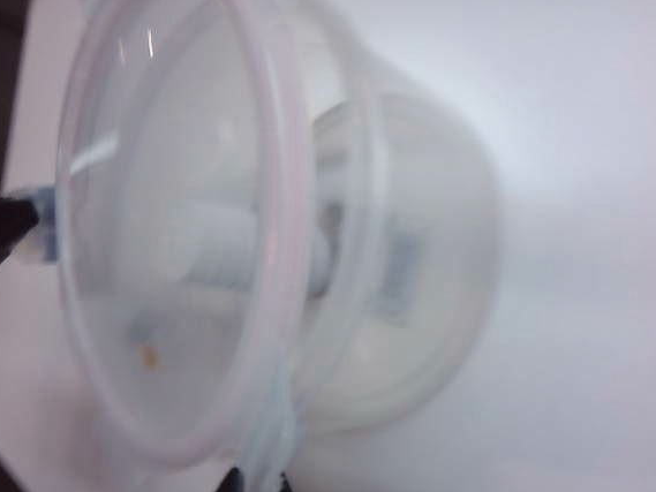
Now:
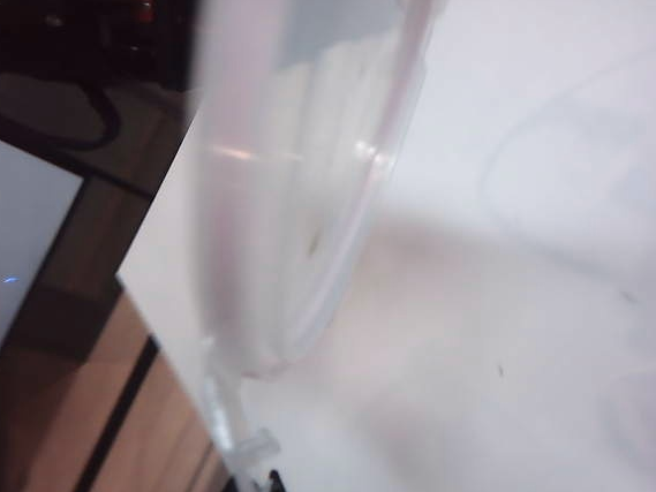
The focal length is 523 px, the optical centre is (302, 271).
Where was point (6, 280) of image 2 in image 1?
out of view
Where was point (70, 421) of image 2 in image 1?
out of view
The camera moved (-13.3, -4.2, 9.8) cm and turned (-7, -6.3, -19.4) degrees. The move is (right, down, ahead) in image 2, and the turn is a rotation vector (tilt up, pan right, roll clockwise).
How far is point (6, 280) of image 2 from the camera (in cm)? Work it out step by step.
Match in image 1: out of view, so can't triangulate
Depth by eye ≈ 123.7 cm
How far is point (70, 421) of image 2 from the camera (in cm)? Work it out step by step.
Match in image 1: out of view, so can't triangulate
Depth by eye ≈ 245.1 cm
